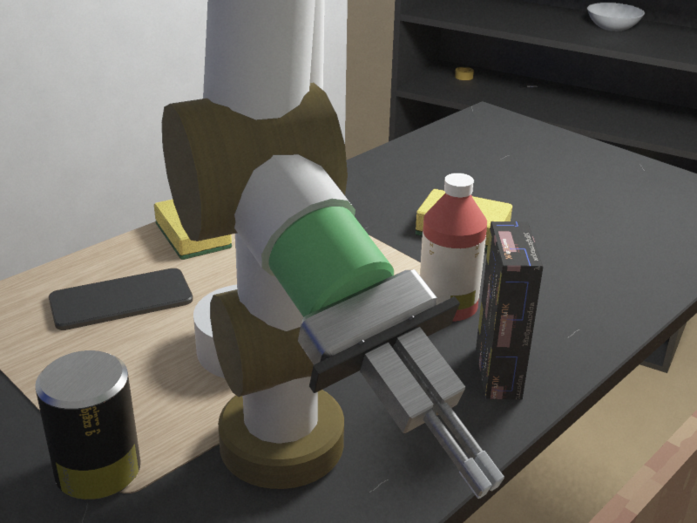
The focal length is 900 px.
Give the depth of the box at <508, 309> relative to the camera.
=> It's 0.833 m away.
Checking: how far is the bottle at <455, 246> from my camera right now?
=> That's 0.948 m.
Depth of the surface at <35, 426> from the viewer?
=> The camera is 0.846 m from the surface at <35, 426>.
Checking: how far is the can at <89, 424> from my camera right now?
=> 0.719 m, roughly.
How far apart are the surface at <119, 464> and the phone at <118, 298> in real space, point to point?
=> ~0.293 m
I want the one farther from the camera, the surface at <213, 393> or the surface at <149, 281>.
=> The surface at <149, 281> is further away.
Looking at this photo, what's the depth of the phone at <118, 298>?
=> I'd say 1.012 m.
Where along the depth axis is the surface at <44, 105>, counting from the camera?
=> Approximately 1.333 m.
